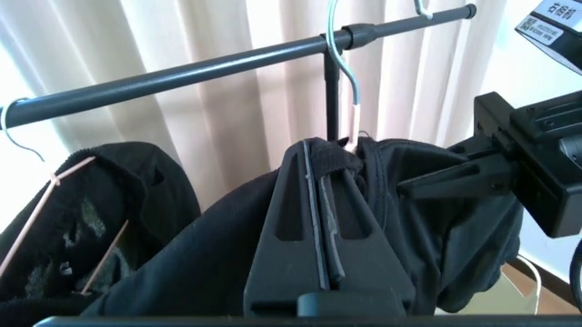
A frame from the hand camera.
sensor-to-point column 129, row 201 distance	17.0 inches
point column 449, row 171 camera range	8.6 inches
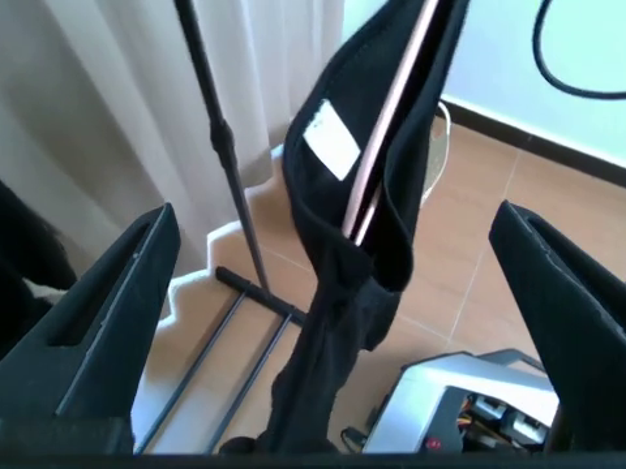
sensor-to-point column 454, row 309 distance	52.3 inches
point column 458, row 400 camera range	39.1 inches
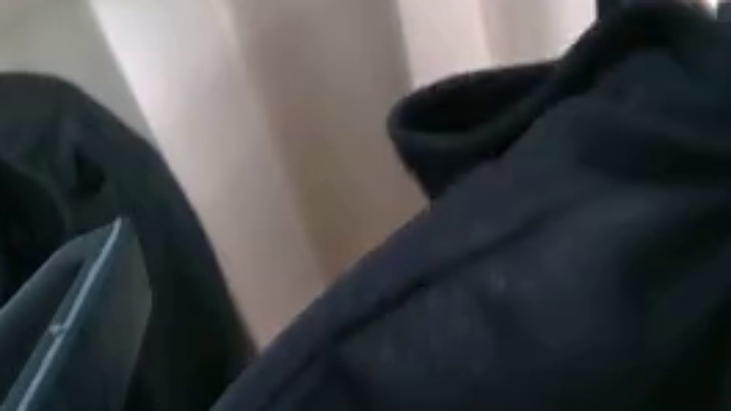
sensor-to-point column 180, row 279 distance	22.4 inches
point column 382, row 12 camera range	28.1 inches
